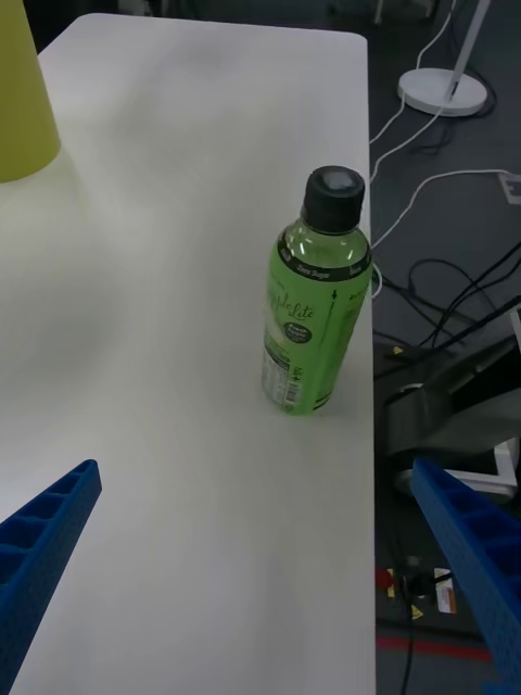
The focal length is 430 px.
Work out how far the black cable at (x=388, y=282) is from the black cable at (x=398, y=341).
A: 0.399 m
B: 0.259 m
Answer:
B
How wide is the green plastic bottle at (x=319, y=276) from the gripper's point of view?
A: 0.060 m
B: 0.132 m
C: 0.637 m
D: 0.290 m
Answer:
A
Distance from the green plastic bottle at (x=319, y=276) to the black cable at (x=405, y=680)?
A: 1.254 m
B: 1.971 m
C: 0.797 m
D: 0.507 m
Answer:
C
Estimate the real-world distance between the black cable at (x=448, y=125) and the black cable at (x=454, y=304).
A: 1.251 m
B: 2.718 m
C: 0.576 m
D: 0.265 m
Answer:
A
